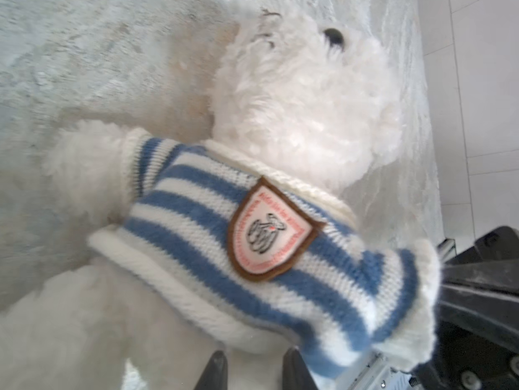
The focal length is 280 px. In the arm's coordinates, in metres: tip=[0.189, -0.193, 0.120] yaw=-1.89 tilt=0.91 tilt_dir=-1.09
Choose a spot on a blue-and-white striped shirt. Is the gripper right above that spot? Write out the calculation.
Blue-and-white striped shirt: pixel (258, 275)
Spot straight below the gripper: (130, 309)
Offset right in the image ≈ 0.008 m
Offset up in the image ≈ 0.027 m
Image right, in the arm's axes = (cos(yaw), sin(yaw)) = (cos(-1.89), sin(-1.89)) = (-0.314, -0.949)
Image up, in the arm's axes = (-sin(yaw), cos(yaw)) = (0.949, -0.314)
Move = offset right × image right + offset up × image up = 0.008 × (-0.314, -0.949) + 0.027 × (0.949, -0.314) = (0.023, -0.016) m
New position = tip + move = (0.189, -0.193) + (0.023, -0.016) = (0.212, -0.209) m
Distance to move = √(0.023² + (-0.016)²) = 0.028 m
Lined up (within 0.02 m)? 0.028 ≥ 0.02, so no
